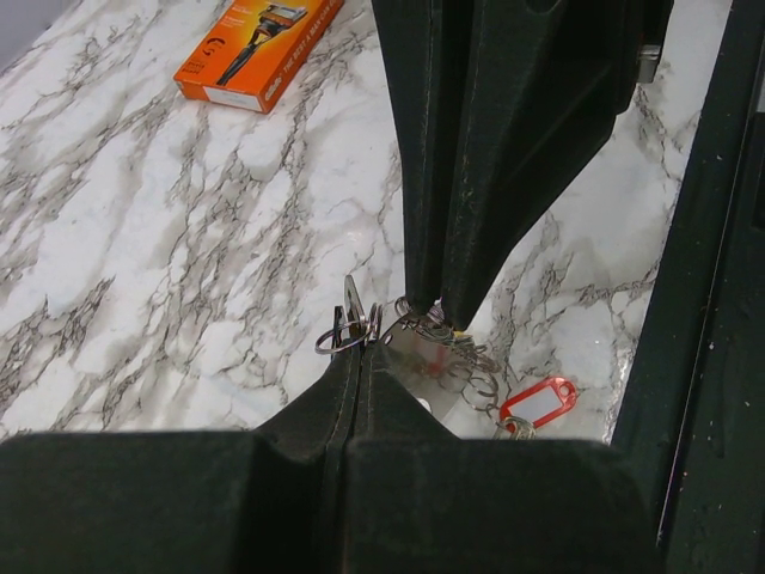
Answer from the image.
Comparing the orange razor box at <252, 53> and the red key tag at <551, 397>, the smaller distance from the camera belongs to the red key tag.
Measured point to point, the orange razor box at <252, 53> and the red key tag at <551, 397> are 15.9 in apart.
